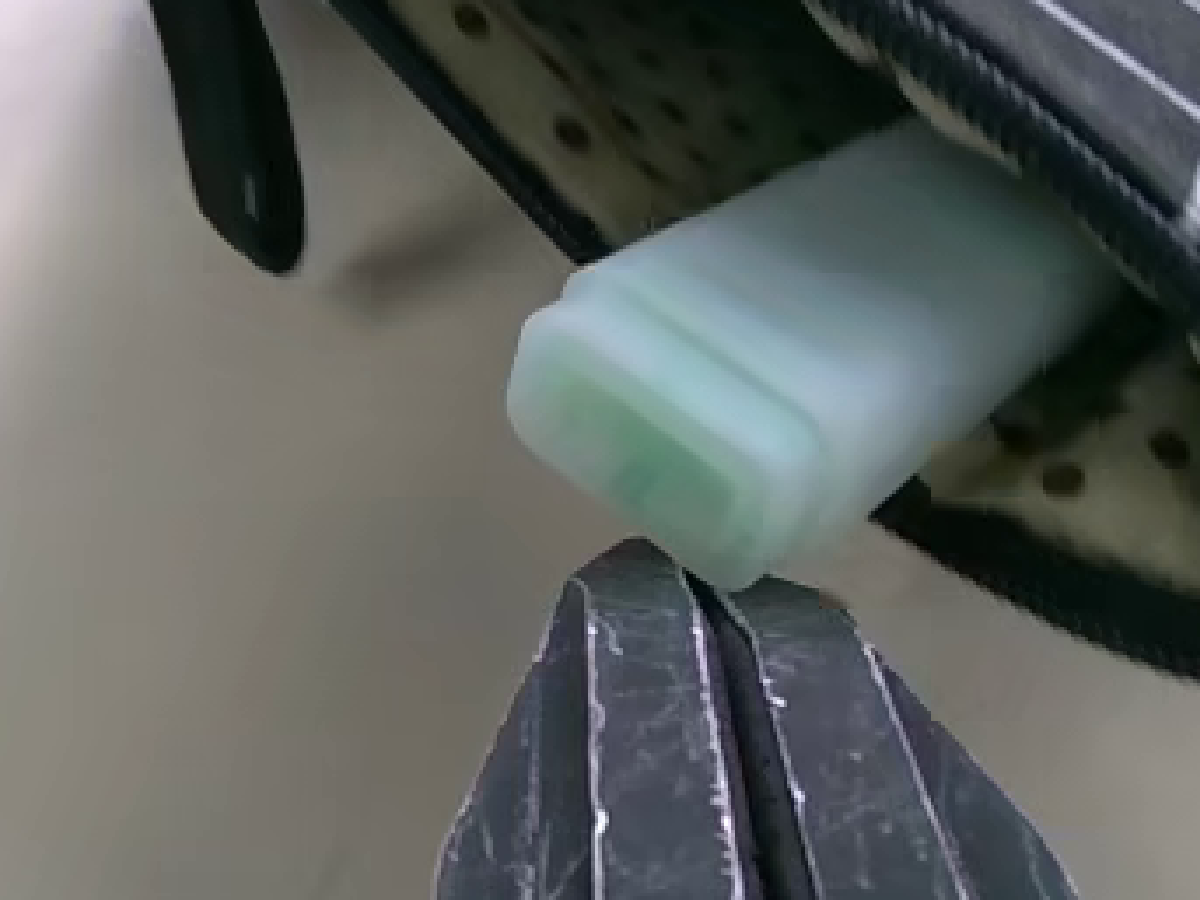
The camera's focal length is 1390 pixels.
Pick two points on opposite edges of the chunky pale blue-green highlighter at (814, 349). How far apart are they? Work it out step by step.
Real size ≈ 2.5 cm
Endpoints: (706, 214), (912, 471)
Apparent size = √((912 − 706)² + (471 − 214)²) = 329 px
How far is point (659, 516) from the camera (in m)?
0.092
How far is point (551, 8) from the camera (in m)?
0.146
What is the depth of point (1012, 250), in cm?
11.4
